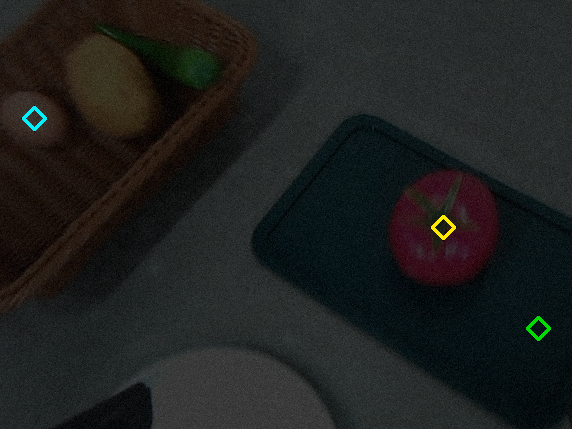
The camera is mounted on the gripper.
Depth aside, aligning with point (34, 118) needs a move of 0.254 metres left and 0.017 metres up.
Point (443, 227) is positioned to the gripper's right.
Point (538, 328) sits 0.310 metres from the gripper's fingertips.
